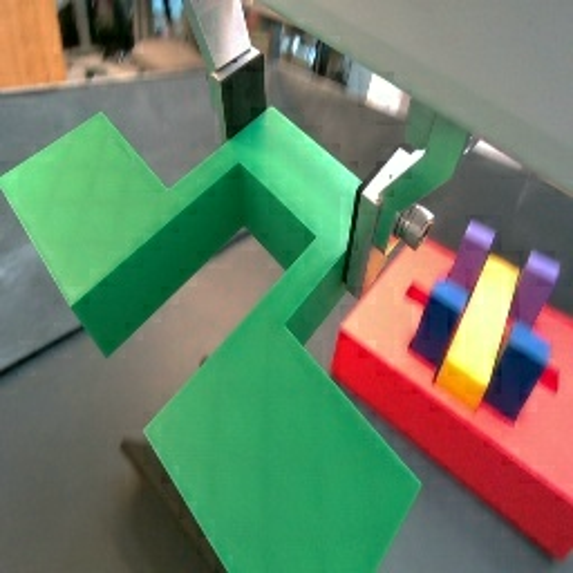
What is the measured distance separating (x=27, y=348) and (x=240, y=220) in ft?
0.967

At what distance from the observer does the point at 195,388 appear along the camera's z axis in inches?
4.16

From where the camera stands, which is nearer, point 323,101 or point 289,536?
point 289,536

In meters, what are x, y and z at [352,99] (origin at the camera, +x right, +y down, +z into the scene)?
(0.129, -0.250, 0.622)

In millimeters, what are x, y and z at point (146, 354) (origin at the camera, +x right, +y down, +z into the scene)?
(-143, 55, 372)

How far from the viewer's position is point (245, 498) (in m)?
0.093

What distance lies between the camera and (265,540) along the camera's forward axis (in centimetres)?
8.9

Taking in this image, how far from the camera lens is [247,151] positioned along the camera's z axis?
152 millimetres

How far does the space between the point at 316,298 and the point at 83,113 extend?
1.376ft

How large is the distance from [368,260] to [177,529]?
0.232m

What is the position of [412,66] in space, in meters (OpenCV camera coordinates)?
(0.025, -0.032, 0.066)

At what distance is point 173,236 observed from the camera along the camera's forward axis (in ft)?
0.463

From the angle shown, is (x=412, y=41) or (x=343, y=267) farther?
(x=343, y=267)

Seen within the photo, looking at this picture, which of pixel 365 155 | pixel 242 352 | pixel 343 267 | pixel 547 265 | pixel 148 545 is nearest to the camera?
pixel 242 352

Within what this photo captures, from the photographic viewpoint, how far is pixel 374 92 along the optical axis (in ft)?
2.143

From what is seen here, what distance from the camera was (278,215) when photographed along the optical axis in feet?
0.477

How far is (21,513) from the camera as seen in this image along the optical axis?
25.8cm

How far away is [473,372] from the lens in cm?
30.5

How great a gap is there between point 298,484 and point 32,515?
0.265m

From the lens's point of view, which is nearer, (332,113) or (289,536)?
(289,536)

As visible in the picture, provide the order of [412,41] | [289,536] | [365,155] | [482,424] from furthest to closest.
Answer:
1. [365,155]
2. [482,424]
3. [289,536]
4. [412,41]

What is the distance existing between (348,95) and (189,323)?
0.428 meters

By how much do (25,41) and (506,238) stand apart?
217.7 centimetres
